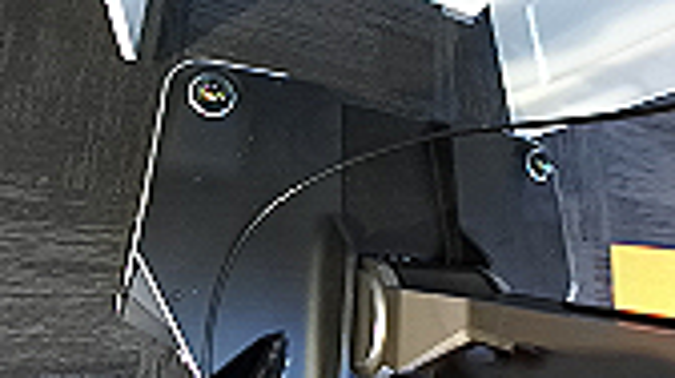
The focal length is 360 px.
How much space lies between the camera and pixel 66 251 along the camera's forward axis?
1.920 feet

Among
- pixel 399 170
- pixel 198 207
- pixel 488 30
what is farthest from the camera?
pixel 488 30

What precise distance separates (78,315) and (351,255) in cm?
48.5

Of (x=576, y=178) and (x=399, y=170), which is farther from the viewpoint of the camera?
(x=576, y=178)

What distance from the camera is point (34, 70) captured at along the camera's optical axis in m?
0.600

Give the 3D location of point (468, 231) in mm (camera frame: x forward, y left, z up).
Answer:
(533, -200, -48)

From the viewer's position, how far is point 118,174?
62.6 cm

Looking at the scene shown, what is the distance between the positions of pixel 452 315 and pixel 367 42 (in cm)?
72.5

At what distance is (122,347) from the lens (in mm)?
597

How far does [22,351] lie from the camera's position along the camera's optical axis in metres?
0.552

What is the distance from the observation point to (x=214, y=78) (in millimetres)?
430

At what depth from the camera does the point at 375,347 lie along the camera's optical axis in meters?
0.352

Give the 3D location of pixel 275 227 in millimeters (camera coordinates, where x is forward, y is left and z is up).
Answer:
(421, 67, -33)

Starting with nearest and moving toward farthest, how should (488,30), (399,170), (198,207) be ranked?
(198,207) < (399,170) < (488,30)

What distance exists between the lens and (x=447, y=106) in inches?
35.99

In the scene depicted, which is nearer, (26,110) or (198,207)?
(198,207)

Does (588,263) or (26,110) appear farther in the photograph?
(588,263)

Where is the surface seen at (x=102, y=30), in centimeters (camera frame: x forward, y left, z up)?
(64.4, 41.4, 30.4)

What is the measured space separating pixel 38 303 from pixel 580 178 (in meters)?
1.312

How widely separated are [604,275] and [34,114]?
4.656 ft

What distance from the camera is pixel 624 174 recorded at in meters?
1.132

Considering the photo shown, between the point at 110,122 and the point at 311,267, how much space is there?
471 millimetres

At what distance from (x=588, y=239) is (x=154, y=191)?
45.25 inches
